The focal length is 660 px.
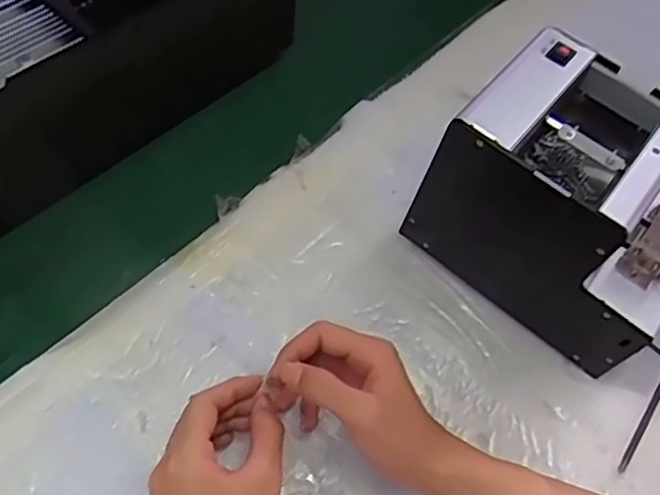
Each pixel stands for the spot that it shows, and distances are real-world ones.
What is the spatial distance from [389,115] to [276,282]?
198 mm

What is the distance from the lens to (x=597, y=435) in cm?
46.9

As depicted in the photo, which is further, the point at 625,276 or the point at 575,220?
the point at 625,276

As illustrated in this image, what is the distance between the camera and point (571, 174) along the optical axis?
0.50 m

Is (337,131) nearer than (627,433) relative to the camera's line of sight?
No

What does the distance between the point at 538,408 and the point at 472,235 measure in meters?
0.13

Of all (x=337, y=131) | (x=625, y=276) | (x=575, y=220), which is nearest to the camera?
(x=575, y=220)

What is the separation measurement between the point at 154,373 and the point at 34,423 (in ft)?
0.27

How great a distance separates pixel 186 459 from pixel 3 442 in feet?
0.44

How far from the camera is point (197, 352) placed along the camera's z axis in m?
0.46

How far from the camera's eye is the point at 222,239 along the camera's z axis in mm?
514

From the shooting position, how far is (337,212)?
0.54 metres

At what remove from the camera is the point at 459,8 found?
43.55 inches

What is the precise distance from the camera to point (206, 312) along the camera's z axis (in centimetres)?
47.8

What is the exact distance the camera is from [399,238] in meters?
0.53

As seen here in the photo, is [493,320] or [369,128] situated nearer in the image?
[493,320]

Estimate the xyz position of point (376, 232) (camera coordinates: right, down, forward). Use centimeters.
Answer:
(3.7, -1.2, 53.4)

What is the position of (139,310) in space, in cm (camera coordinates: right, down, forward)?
(-14.0, 4.6, 47.5)

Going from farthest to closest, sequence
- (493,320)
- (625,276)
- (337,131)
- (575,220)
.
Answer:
1. (337,131)
2. (493,320)
3. (625,276)
4. (575,220)

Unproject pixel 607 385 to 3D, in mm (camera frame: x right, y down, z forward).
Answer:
(200, 100, 490)

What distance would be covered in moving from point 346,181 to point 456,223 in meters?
0.11

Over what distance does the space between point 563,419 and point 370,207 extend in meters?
0.21

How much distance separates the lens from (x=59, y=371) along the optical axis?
0.44 meters
